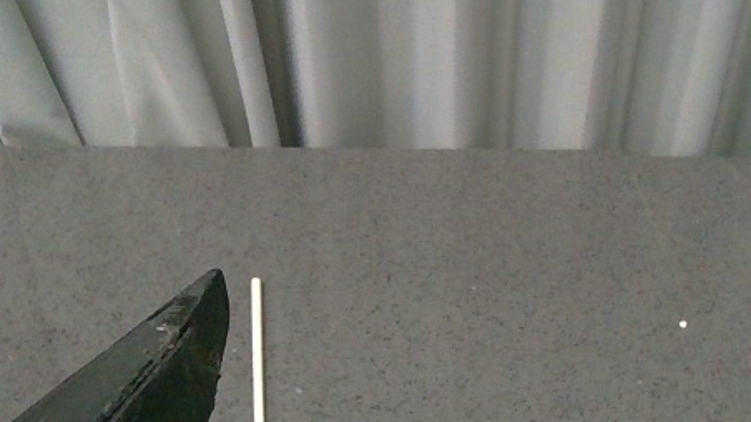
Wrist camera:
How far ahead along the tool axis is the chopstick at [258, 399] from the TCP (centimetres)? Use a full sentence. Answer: In the pointing direction, the distance still to close between the jaws and the chopstick at [258, 399] is 20.5 cm.
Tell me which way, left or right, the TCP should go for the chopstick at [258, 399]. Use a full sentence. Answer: To center on the chopstick at [258, 399], the arm must translate left.
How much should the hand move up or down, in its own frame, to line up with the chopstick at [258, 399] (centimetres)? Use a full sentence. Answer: From the hand camera's perspective, the chopstick at [258, 399] is offset from the gripper centerline by 28.6 cm down.
